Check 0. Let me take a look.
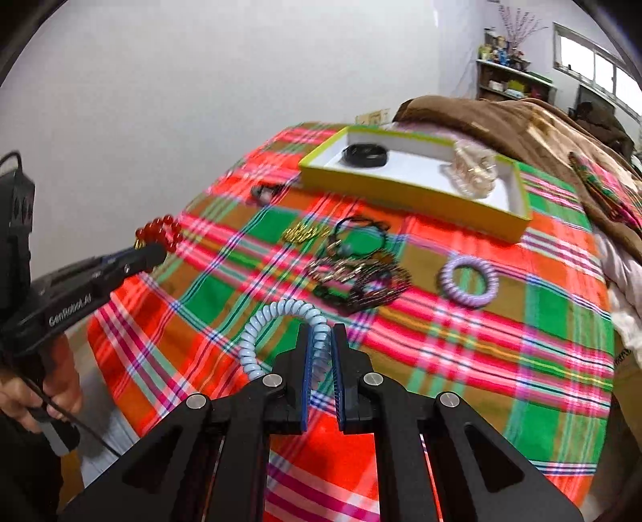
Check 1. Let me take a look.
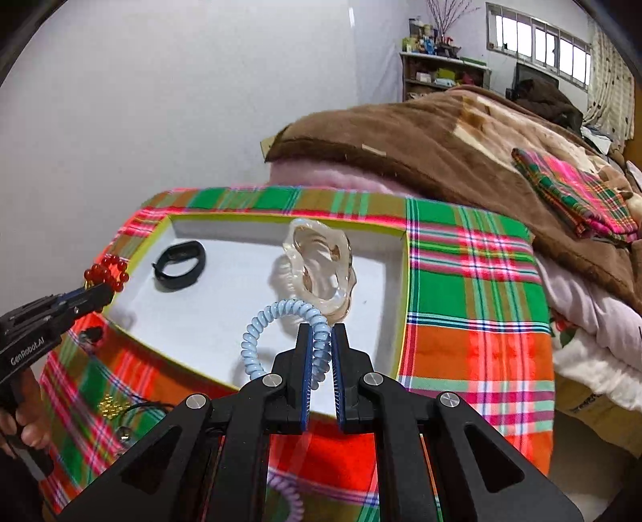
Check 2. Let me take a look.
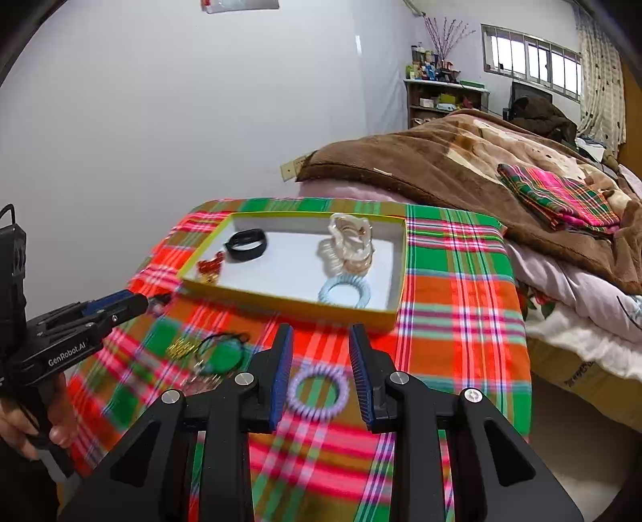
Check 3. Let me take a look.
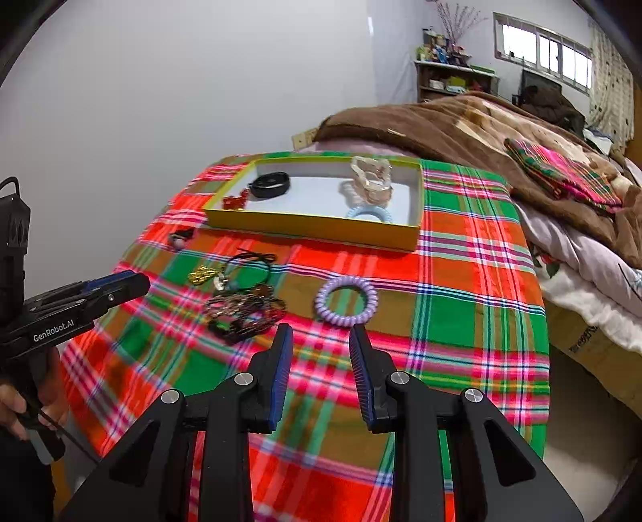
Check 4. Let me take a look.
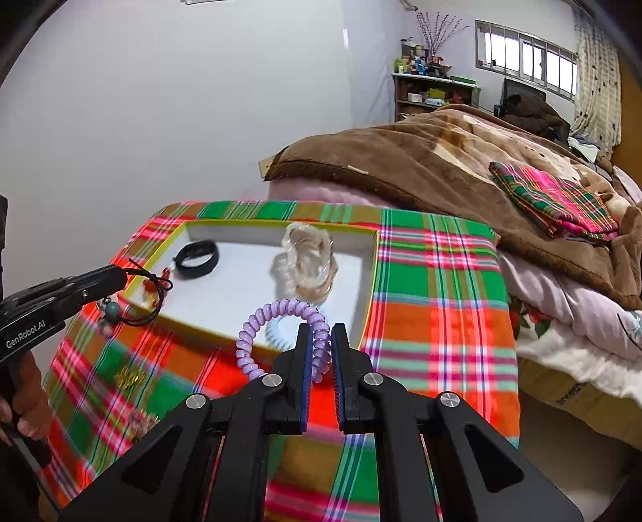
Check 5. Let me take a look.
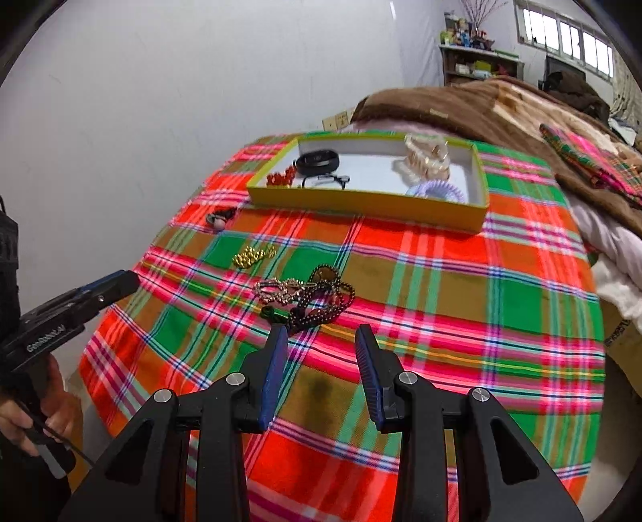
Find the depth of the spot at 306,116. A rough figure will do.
Approx. 40 in
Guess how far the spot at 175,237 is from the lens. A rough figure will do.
Approx. 12 in
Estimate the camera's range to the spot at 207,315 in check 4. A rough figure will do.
Approx. 9 in
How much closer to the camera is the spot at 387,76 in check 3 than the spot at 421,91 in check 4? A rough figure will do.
10 in
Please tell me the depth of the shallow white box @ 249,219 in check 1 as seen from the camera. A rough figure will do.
Approx. 9 in
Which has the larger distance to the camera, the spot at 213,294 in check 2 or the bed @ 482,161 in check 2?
The bed @ 482,161 in check 2
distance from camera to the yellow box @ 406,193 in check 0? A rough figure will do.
Approx. 9 in
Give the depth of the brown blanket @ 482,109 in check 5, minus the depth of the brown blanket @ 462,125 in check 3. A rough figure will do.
-4 in
